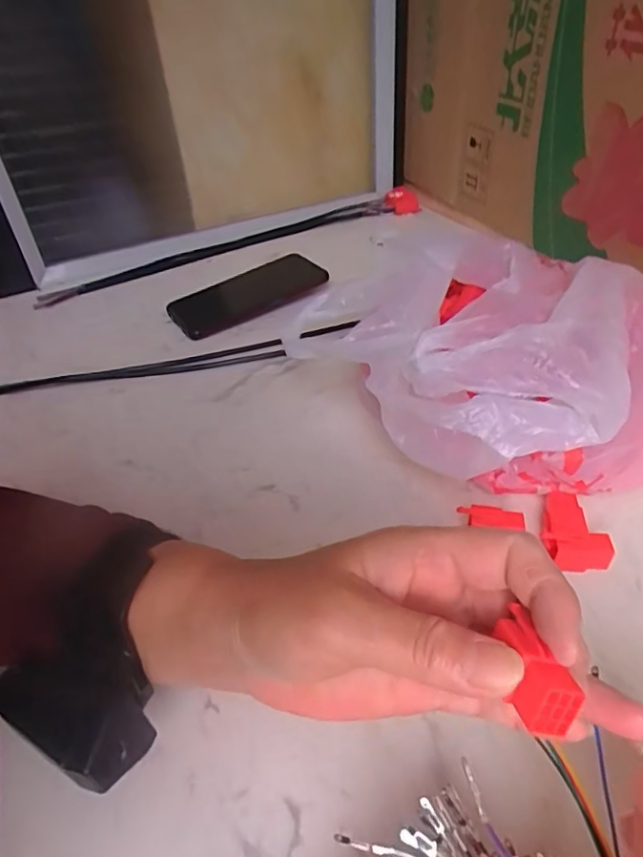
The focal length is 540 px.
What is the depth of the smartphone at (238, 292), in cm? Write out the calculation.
Edges: (177, 324), (320, 267)
Actual size across the line of sight ≈ 16.4 cm
Size in the image = √((320 - 177)² + (324 - 267)²) = 154 px
Distance from the camera = focal length · actual size / size in the image = 540 · 16.4 / 154 = 57.5 cm
